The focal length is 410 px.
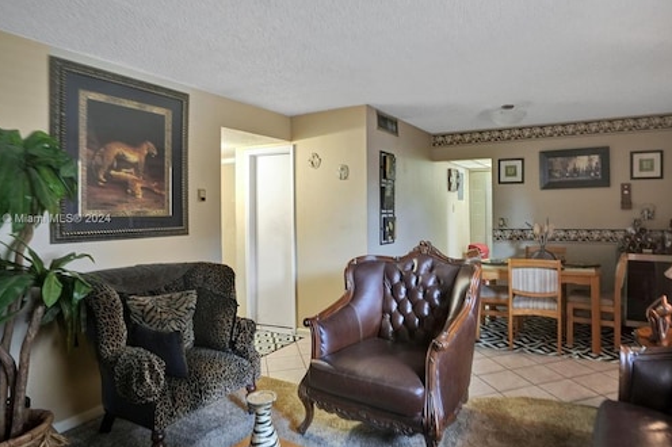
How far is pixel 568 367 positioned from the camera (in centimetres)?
321

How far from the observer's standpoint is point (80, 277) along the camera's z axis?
2355 millimetres

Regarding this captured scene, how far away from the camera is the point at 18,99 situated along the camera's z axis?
2525mm

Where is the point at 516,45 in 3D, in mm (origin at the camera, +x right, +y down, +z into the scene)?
(1172, -1151, 2523)

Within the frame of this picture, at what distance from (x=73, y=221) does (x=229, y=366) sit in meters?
1.38

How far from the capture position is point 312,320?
2414 millimetres

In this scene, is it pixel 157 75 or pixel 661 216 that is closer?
pixel 157 75

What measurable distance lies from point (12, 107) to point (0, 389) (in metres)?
1.53

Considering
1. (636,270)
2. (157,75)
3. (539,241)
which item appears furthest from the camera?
(539,241)

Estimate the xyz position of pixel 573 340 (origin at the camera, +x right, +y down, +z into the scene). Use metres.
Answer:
(2.36, 1.16, 3.85)

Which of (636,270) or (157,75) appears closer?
(157,75)

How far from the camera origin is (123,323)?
2.40 metres

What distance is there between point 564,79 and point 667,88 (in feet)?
3.67

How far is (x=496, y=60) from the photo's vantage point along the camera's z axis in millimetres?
2792

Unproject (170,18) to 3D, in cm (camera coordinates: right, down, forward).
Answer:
(-89, -112, 229)

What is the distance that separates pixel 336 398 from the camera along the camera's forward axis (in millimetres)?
2241

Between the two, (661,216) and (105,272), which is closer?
(105,272)

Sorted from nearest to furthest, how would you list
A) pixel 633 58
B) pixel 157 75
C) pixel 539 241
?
pixel 633 58, pixel 157 75, pixel 539 241

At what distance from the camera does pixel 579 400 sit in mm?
2652

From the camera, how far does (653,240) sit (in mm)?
4300

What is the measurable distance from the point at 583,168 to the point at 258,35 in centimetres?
430

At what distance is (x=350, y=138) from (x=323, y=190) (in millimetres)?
628

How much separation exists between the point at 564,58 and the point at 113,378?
11.4 ft
